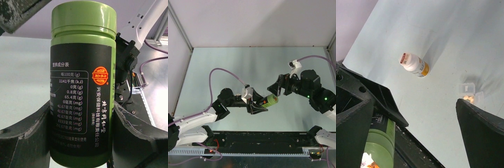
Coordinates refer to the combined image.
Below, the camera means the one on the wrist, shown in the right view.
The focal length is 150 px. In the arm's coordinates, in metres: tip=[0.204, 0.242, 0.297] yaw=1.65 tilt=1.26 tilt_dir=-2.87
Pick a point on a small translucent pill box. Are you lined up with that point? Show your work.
Small translucent pill box: at (470, 93)
Spot straight below the gripper: (472, 121)
Offset right in the picture ≈ 0.006 m
Offset up in the picture ≈ 0.069 m
Picture right, in the arm's axes = (cos(yaw), sin(yaw)) = (cos(1.65), sin(1.65)) = (-0.079, 0.997)
Picture up, in the arm's axes = (-sin(yaw), cos(yaw)) = (-0.997, -0.079)
Move = offset right * picture right + offset up * picture up = 0.006 * (-0.079, 0.997) + 0.069 * (-0.997, -0.079) = (-0.069, 0.001) m
New position = tip + move = (0.204, 0.242) + (-0.069, 0.001) = (0.135, 0.243) m
Distance to move = sqrt((-0.069)^2 + 0.001^2) = 0.069 m
Lined up (within 0.02 m)? 0.069 >= 0.02, so no
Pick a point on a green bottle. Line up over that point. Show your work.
Green bottle: at (379, 145)
Spot straight below the gripper: (472, 121)
Offset right in the picture ≈ -0.029 m
Offset up in the picture ≈ -0.041 m
Picture right, in the arm's axes = (cos(yaw), sin(yaw)) = (cos(1.65), sin(1.65)) = (-0.079, 0.997)
Picture up, in the arm's axes = (-sin(yaw), cos(yaw)) = (-0.997, -0.079)
Move = offset right * picture right + offset up * picture up = -0.029 * (-0.079, 0.997) + (-0.041) * (-0.997, -0.079) = (0.043, -0.026) m
New position = tip + move = (0.204, 0.242) + (0.043, -0.026) = (0.247, 0.216) m
Distance to move = sqrt(0.043^2 + (-0.026)^2) = 0.050 m
Lined up before the move (within 0.02 m)? 0.050 >= 0.02, so no
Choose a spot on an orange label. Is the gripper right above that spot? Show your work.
Orange label: at (425, 69)
Spot straight below the gripper: (472, 121)
Offset right in the picture ≈ -0.110 m
Offset up in the picture ≈ 0.154 m
Picture right, in the arm's axes = (cos(yaw), sin(yaw)) = (cos(1.65), sin(1.65)) = (-0.079, 0.997)
Picture up, in the arm's axes = (-sin(yaw), cos(yaw)) = (-0.997, -0.079)
Move = offset right * picture right + offset up * picture up = -0.110 * (-0.079, 0.997) + 0.154 * (-0.997, -0.079) = (-0.145, -0.122) m
New position = tip + move = (0.204, 0.242) + (-0.145, -0.122) = (0.059, 0.120) m
Distance to move = sqrt((-0.145)^2 + (-0.122)^2) = 0.189 m
Lined up (within 0.02 m)? 0.189 >= 0.02, so no
